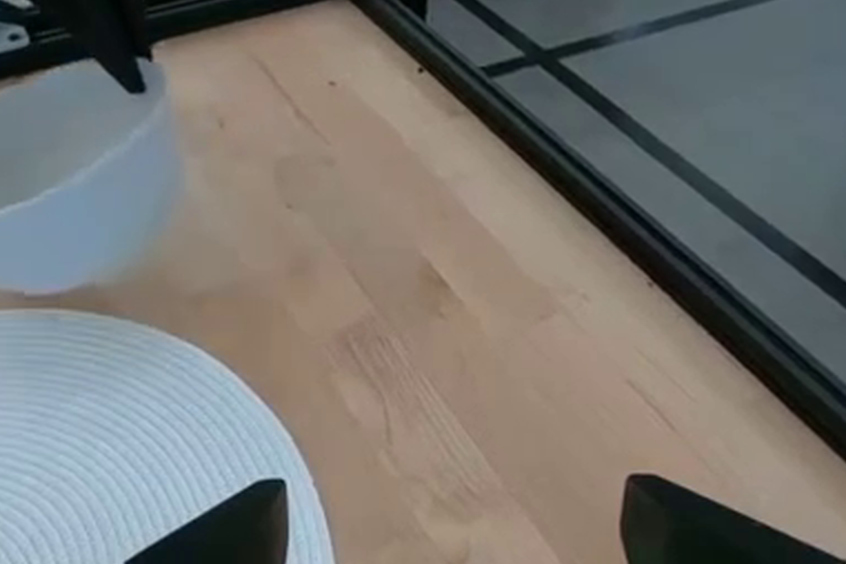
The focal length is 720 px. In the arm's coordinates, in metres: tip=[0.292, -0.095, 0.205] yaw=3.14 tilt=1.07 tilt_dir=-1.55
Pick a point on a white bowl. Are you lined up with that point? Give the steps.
White bowl: pixel (16, 163)
Where the gripper would land, going straight down: below the image
Gap right in the image ≈ -0.222 m
Gap up in the image ≈ 0.300 m
Image right, in the arm's axes = (cos(yaw), sin(yaw)) = (cos(3.14), sin(3.14)) = (-1.000, 0.002)
Image up, in the arm's axes = (-sin(yaw), cos(yaw)) = (-0.002, -1.000)
Move = gap right × image right + gap up × image up = -0.222 × (-1.000, 0.002) + 0.300 × (-0.002, -1.000) = (0.221, -0.300) m
Target = tip + move = (0.292, -0.095) + (0.221, -0.300) = (0.513, -0.395) m
Distance to move = √(0.221² + (-0.300)²) = 0.373 m
Lined up (within 0.02 m)? 0.373 ≥ 0.02, so no
